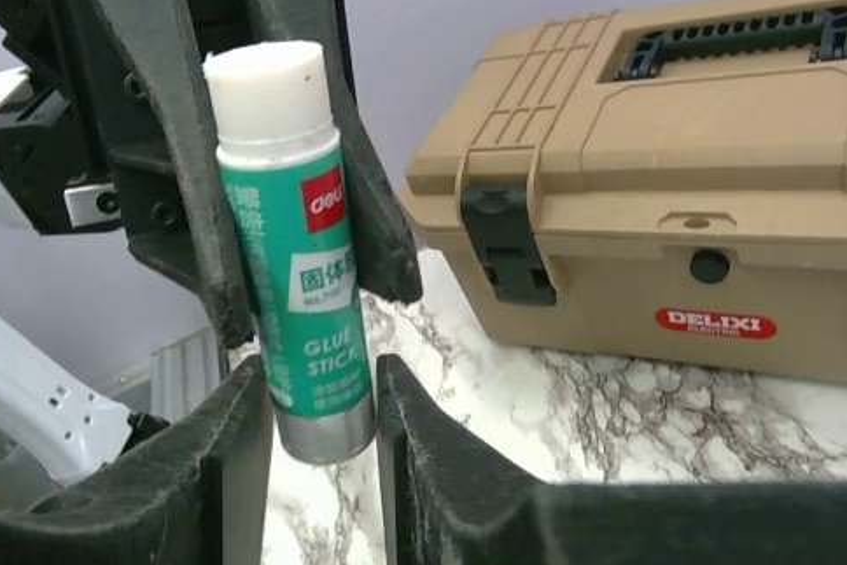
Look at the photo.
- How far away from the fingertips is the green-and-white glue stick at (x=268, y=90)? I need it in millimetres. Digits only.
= 71
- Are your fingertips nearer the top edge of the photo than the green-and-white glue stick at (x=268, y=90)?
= no
